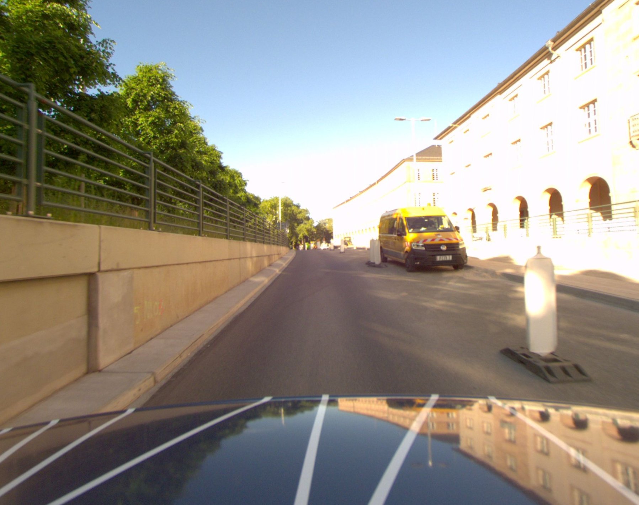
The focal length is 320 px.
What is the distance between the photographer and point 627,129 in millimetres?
15892

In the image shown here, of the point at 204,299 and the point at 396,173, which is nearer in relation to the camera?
the point at 204,299

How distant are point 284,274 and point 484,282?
7.56 metres

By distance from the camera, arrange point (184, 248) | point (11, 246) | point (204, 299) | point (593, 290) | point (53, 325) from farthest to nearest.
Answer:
1. point (593, 290)
2. point (204, 299)
3. point (184, 248)
4. point (53, 325)
5. point (11, 246)

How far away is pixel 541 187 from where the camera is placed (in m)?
22.4

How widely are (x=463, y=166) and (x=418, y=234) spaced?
84.6ft

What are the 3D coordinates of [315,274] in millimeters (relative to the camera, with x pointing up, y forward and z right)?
(-859, 13197, -116)

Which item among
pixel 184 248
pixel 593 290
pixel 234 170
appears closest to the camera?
pixel 184 248

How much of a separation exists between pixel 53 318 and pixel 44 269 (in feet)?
1.73

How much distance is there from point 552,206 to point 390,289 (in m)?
23.9

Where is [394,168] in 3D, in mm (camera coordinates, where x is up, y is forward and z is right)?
(14607, 54916, 13063)

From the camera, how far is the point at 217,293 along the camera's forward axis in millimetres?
7432

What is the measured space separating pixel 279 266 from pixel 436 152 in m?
46.3

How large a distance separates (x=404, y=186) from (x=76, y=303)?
5123 cm

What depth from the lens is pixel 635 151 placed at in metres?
15.6

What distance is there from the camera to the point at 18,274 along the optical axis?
2.64 metres

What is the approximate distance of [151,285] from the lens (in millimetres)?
4625

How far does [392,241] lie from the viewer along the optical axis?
14.0m

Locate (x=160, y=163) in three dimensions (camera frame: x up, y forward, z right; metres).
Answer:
(4.42, 16.02, -7.86)

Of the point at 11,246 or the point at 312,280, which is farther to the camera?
the point at 312,280

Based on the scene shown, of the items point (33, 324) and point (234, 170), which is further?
point (234, 170)

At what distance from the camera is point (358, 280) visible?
10863mm

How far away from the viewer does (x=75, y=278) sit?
127 inches
